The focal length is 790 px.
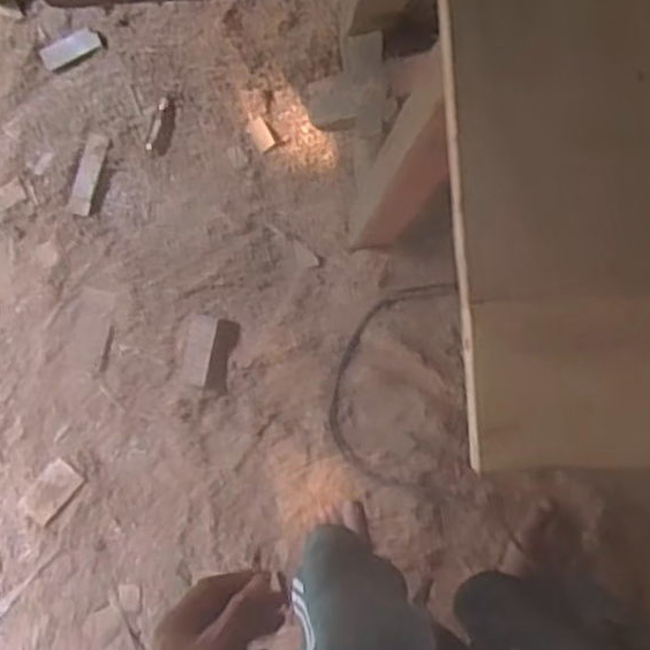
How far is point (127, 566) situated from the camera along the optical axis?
1.225 metres

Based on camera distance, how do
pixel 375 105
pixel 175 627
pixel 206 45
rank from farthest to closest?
pixel 206 45 > pixel 375 105 > pixel 175 627

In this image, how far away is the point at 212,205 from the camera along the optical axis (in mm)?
1183

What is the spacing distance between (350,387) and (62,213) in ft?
1.636

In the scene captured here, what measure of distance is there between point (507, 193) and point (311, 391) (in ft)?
2.563

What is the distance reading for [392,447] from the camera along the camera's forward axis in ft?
3.967

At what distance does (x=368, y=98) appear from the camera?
977 mm

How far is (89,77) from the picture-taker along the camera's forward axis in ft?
3.802

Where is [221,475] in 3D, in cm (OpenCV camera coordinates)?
(-15.9, 23.2, 121.8)

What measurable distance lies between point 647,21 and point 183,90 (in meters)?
0.814

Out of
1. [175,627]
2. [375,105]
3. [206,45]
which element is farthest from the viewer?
[206,45]

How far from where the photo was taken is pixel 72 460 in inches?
47.68

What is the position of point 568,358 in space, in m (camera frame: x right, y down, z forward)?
(0.141, 0.020, 0.459)

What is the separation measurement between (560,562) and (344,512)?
34.0 cm

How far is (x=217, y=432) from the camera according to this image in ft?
3.974

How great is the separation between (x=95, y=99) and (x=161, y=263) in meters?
0.253

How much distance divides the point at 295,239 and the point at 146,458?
1.340 feet

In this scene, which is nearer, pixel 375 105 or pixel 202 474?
pixel 375 105

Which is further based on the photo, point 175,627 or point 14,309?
point 14,309

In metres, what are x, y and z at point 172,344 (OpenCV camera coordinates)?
(-0.228, 0.029, 1.189)

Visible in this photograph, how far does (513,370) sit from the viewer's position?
0.462 m

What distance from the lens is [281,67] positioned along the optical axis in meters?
1.095
